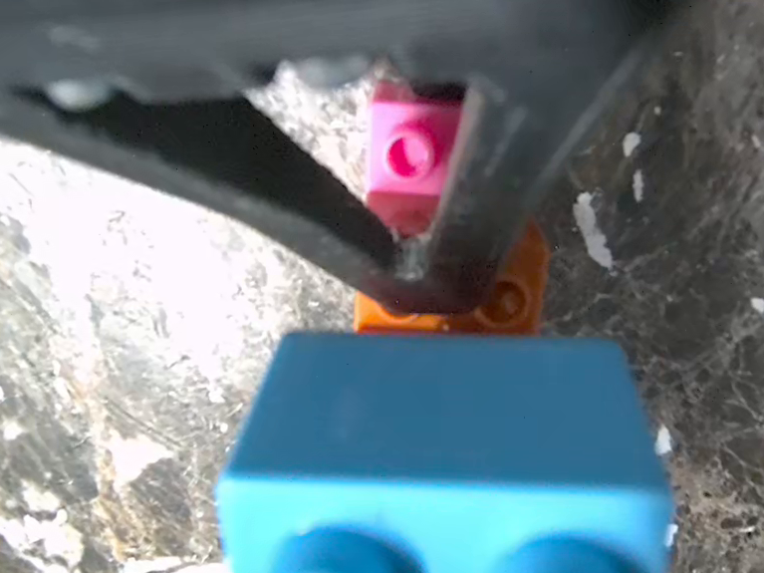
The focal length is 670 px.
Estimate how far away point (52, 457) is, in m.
0.17
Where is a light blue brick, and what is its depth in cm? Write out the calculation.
Location: (447, 519)
Opposite edges: (225, 557), (668, 557)
Size in pixels = 668 - 225 = 443 px
Actual size ≈ 3.2 cm
Depth = focal length × actual size / size in pixels = 670 × 3.2 / 443 = 4.8 cm
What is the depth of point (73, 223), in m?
0.15
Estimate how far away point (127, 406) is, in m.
0.17
